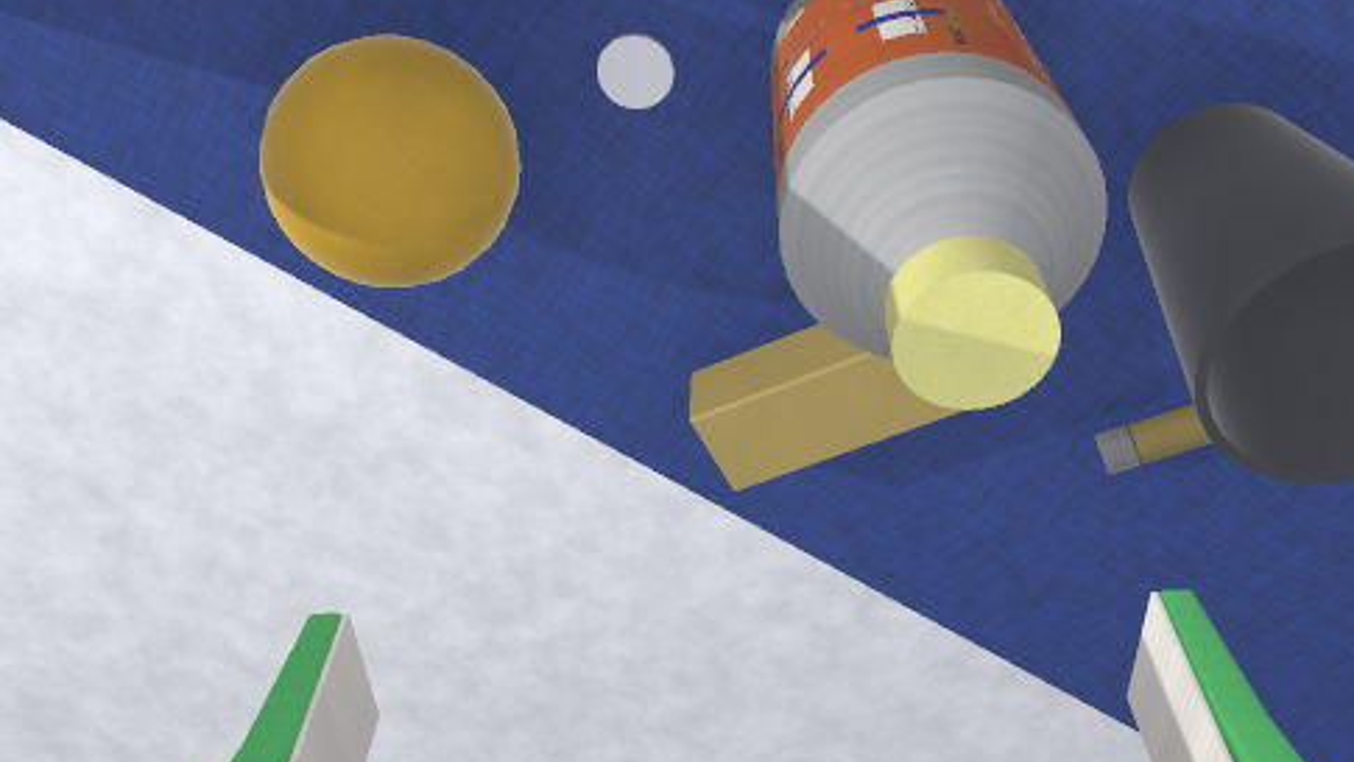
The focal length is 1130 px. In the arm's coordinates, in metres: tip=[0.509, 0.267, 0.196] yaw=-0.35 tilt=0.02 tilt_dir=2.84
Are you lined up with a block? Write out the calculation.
Block: pixel (799, 406)
Going straight down, the gripper lands at: (747, 84)
Gap right in the picture ~ 0.014 m
Gap up in the picture ~ -0.095 m
Picture right, in the arm's axes = (cos(yaw), sin(yaw)) = (cos(-0.35), sin(-0.35)) = (0.939, -0.343)
Picture up, in the arm's axes = (-sin(yaw), cos(yaw)) = (0.343, 0.939)
Move = gap right * picture right + gap up * picture up = 0.014 * (0.939, -0.343) + (-0.095) * (0.343, 0.939) = (-0.019, -0.094) m
Goal = tip + move = (0.509, 0.267) + (-0.019, -0.094) = (0.490, 0.173) m
Distance to move = sqrt((-0.019)**2 + (-0.094)**2) = 0.096 m
Lined up (within 0.02 m)? 0.096 >= 0.02, so no
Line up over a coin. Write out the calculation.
Coin: pixel (635, 71)
Going straight down, the gripper lands at: (747, 84)
Gap right in the picture ~ -0.032 m
Gap up in the picture ~ 0.006 m
Picture right, in the arm's axes = (cos(yaw), sin(yaw)) = (cos(-0.35), sin(-0.35)) = (0.939, -0.343)
Picture up, in the arm's axes = (-sin(yaw), cos(yaw)) = (0.343, 0.939)
Move = gap right * picture right + gap up * picture up = -0.032 * (0.939, -0.343) + 0.006 * (0.343, 0.939) = (-0.028, 0.017) m
Goal = tip + move = (0.509, 0.267) + (-0.028, 0.017) = (0.481, 0.284) m
Distance to move = sqrt((-0.028)**2 + 0.017**2) = 0.033 m
Lined up before moving (within 0.02 m)? 0.033 >= 0.02, so no
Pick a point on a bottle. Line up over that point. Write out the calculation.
Bottle: pixel (928, 177)
Going straight down, the gripper lands at: (747, 84)
Gap right in the picture ~ 0.035 m
Gap up in the picture ~ 0.024 m, ignoring height (the point only appears below the landing spot because of the viewpoint)
Picture right, in the arm's axes = (cos(yaw), sin(yaw)) = (cos(-0.35), sin(-0.35)) = (0.939, -0.343)
Picture up, in the arm's axes = (-sin(yaw), cos(yaw)) = (0.343, 0.939)
Move = gap right * picture right + gap up * picture up = 0.035 * (0.939, -0.343) + 0.024 * (0.343, 0.939) = (0.041, 0.011) m
Goal = tip + move = (0.509, 0.267) + (0.041, 0.011) = (0.550, 0.278) m
Distance to move = sqrt(0.041**2 + 0.011**2) = 0.042 m
Lined up before moving (within 0.02 m)? 0.042 >= 0.02, so no
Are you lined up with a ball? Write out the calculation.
Ball: pixel (389, 160)
Going straight down, the gripper lands at: (747, 84)
Gap right in the picture ~ -0.085 m
Gap up in the picture ~ 0.008 m, ignoring height (the point only appears below the landing spot because of the viewpoint)
Picture right, in the arm's axes = (cos(yaw), sin(yaw)) = (cos(-0.35), sin(-0.35)) = (0.939, -0.343)
Picture up, in the arm's axes = (-sin(yaw), cos(yaw)) = (0.343, 0.939)
Move = gap right * picture right + gap up * picture up = -0.085 * (0.939, -0.343) + 0.008 * (0.343, 0.939) = (-0.077, 0.037) m
Goal = tip + move = (0.509, 0.267) + (-0.077, 0.037) = (0.432, 0.304) m
Distance to move = sqrt((-0.077)**2 + 0.037**2) = 0.085 m
Lined up (within 0.02 m)? 0.085 >= 0.02, so no
